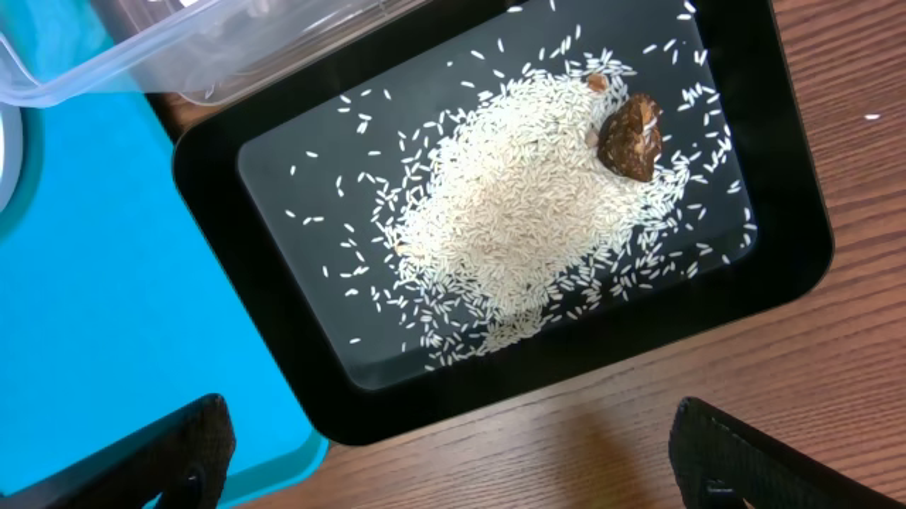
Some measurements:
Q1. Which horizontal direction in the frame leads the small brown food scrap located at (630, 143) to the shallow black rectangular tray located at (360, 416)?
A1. left

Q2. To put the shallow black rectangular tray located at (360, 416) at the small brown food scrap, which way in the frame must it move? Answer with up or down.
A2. up

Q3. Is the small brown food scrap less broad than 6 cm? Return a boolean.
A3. true

